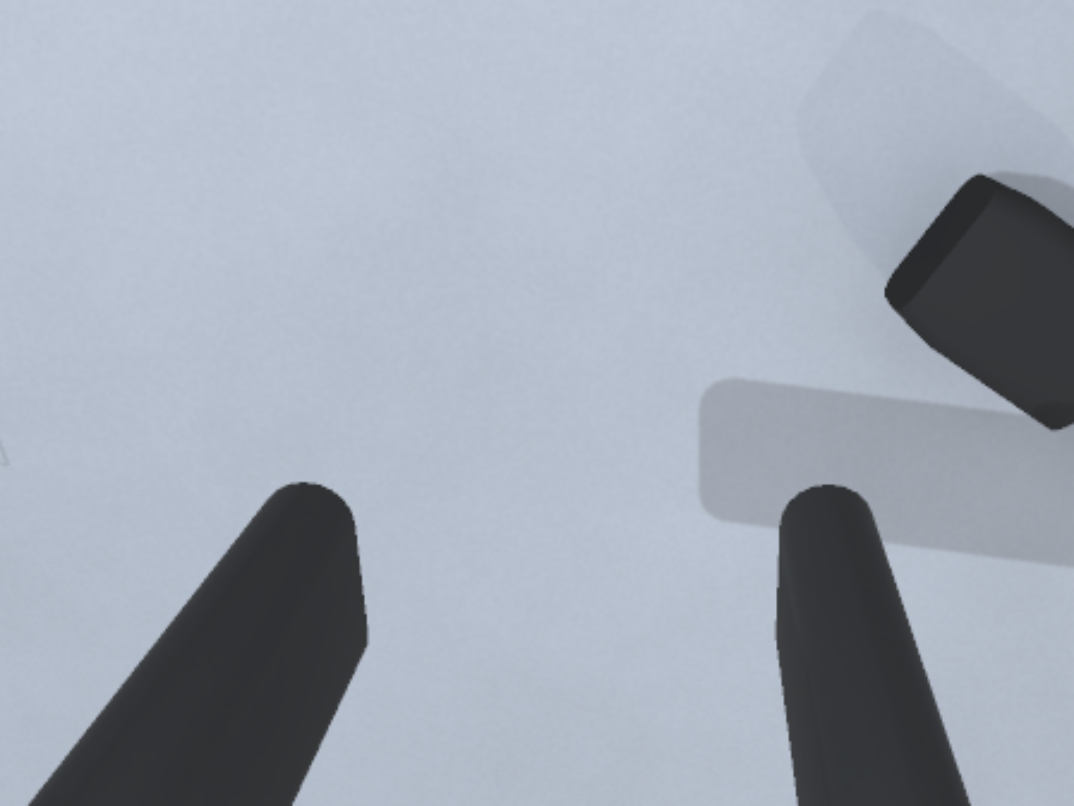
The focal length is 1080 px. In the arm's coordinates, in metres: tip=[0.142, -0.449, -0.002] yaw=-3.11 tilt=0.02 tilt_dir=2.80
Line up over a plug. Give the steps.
Plug: pixel (1058, 327)
Spot straight below the gripper: (594, 408)
Offset right in the picture ≈ 0.049 m
Offset up in the picture ≈ 0.013 m
Picture right, in the arm's axes = (cos(yaw), sin(yaw)) = (cos(-3.11), sin(-3.11)) = (-1.000, -0.032)
Picture up, in the arm's axes = (-sin(yaw), cos(yaw)) = (0.032, -1.000)
Move = offset right * picture right + offset up * picture up = 0.049 * (-1.000, -0.032) + 0.013 * (0.032, -1.000) = (-0.049, -0.015) m
New position = tip + move = (0.142, -0.449) + (-0.049, -0.015) = (0.093, -0.464) m
Distance to move = sqrt((-0.049)^2 + (-0.015)^2) = 0.051 m
Lined up before moving (within 0.02 m)? 0.051 >= 0.02, so no
